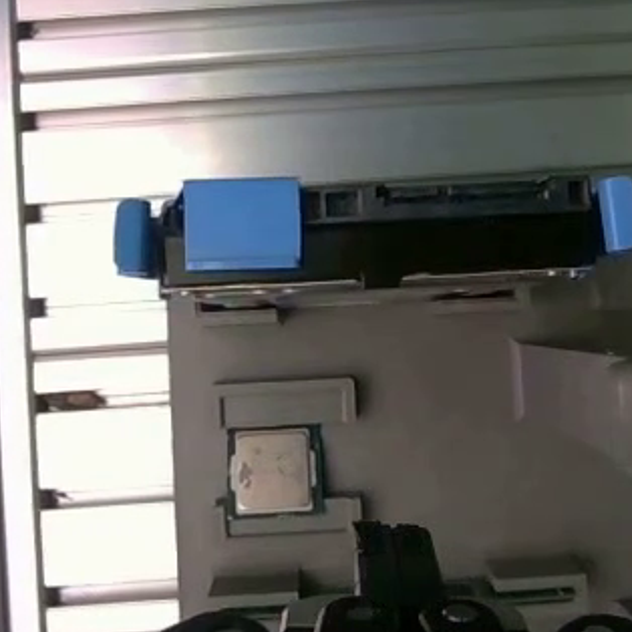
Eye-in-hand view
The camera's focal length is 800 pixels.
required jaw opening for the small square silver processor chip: 1.3 inches
